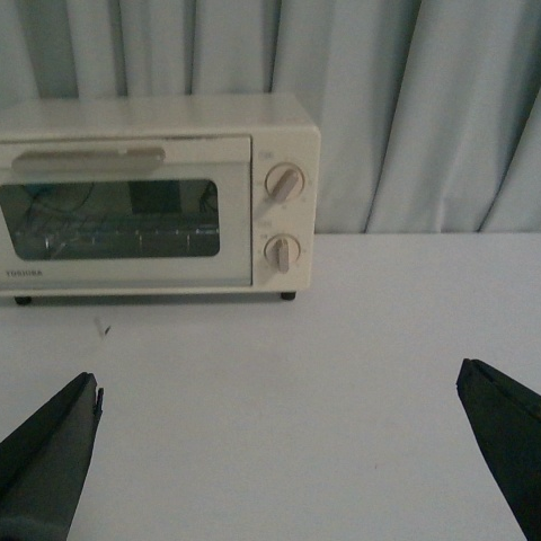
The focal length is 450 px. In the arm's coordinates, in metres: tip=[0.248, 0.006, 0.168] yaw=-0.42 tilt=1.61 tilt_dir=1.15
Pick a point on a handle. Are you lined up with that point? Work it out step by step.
Handle: pixel (134, 158)
Where the gripper would land if lowered straight down: below the picture
Offset right in the picture ~ -0.095 m
Offset up in the picture ~ 0.351 m
Picture right, in the arm's axes = (cos(yaw), sin(yaw)) = (cos(-0.42), sin(-0.42)) = (0.913, -0.408)
Picture up, in the arm's axes = (-sin(yaw), cos(yaw)) = (0.408, 0.913)
Move = offset right * picture right + offset up * picture up = -0.095 * (0.913, -0.408) + 0.351 * (0.408, 0.913) = (0.056, 0.359) m
New position = tip + move = (0.248, 0.006) + (0.056, 0.359) = (0.304, 0.365) m
Length of the move = sqrt(0.056**2 + 0.359**2) = 0.363 m
Lined up (within 0.02 m)? 0.363 >= 0.02, so no
